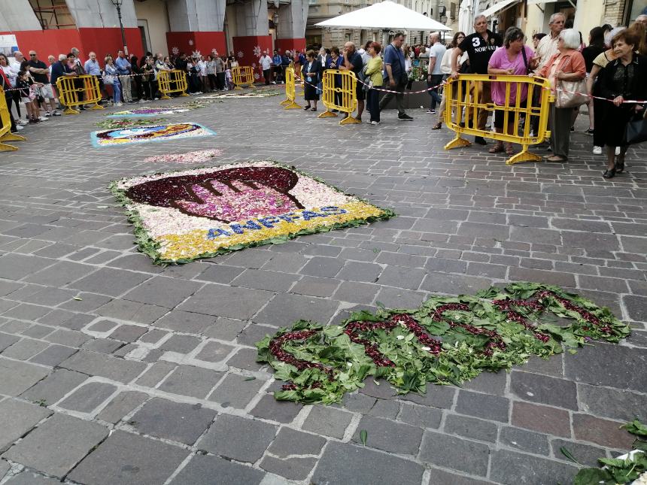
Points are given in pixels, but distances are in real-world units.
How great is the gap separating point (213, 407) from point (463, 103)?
7.87 metres

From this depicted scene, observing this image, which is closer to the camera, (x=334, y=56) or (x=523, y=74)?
(x=523, y=74)

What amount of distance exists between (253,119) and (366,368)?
12179 mm

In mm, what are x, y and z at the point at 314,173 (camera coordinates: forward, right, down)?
(7855, -144, -1059)

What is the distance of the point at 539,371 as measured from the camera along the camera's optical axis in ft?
9.99

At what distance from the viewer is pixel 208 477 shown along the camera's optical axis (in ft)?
7.87

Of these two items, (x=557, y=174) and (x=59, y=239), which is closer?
(x=59, y=239)

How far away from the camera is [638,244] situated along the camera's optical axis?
15.6ft

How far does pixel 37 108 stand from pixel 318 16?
32045 millimetres

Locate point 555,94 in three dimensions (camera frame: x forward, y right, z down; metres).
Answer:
(7.55, 3.41, -2.18)

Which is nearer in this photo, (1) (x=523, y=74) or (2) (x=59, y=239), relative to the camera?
(2) (x=59, y=239)

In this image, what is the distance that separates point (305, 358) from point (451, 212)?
324 cm

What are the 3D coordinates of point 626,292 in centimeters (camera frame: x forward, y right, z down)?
(389, 229, 38)

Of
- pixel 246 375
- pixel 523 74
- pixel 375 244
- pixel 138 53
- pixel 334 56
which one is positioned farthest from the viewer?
pixel 138 53

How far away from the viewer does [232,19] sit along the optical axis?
3109 cm

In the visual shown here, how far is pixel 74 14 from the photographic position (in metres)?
19.9

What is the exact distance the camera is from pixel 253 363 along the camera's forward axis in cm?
322

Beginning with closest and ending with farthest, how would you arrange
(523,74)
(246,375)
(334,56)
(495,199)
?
(246,375), (495,199), (523,74), (334,56)

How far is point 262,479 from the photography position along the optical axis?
2383mm

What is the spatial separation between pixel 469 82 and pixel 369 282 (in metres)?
6.18

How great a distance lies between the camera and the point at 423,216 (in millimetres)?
5742

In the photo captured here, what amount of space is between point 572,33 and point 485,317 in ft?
17.9

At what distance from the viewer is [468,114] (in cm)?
919
